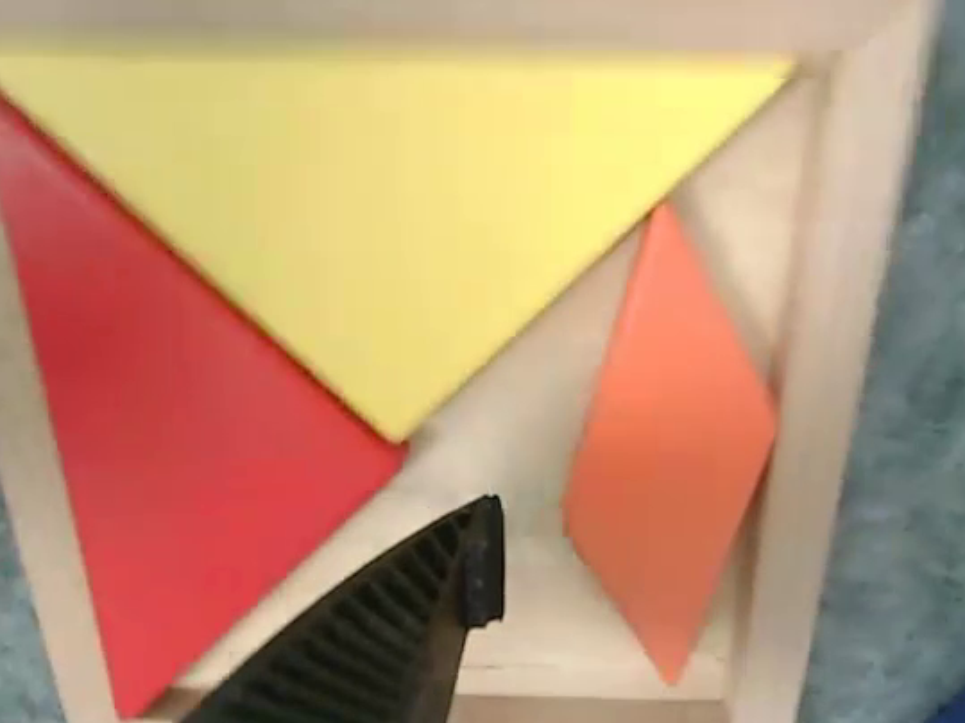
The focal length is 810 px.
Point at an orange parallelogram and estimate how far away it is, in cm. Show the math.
Location: (668, 464)
Endpoints: (585, 418), (765, 471)
Size in the image = √((765 - 585)² + (471 - 418)²) = 188 px
True size ≈ 2.8 cm
Depth = focal length × true size / size in the image = 810 × 2.8 / 188 = 12.1 cm
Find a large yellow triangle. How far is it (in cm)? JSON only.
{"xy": [382, 195], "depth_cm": 10.9}
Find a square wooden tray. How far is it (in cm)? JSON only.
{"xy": [854, 305], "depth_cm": 11.2}
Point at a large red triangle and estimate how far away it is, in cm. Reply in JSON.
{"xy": [170, 450], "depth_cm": 12.3}
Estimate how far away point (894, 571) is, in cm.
13.6
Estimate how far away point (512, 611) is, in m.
0.140
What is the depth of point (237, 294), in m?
0.116
